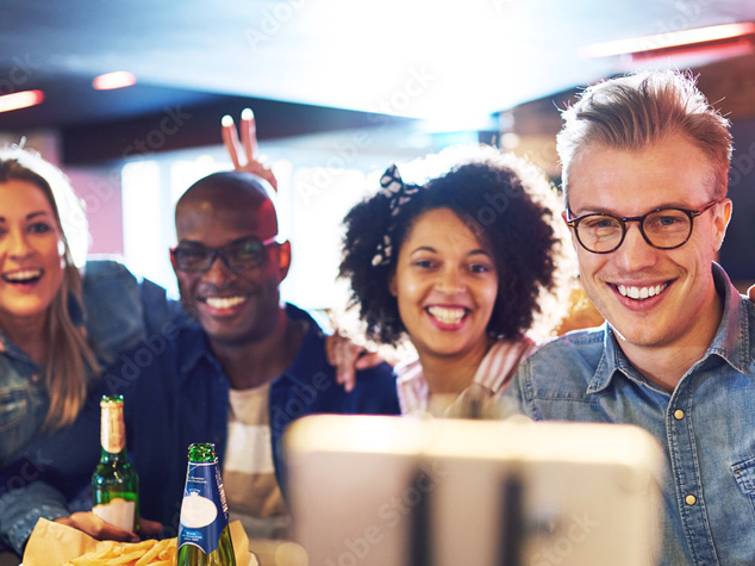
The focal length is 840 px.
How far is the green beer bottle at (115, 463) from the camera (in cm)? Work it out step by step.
Endpoints: (115, 395), (115, 526)
Actual size ≈ 26.1 cm
Size in pixels = 526 - 395 = 131 px
Depth = focal length · actual size / size in pixels = 840 · 26.1 / 131 = 167.4 cm
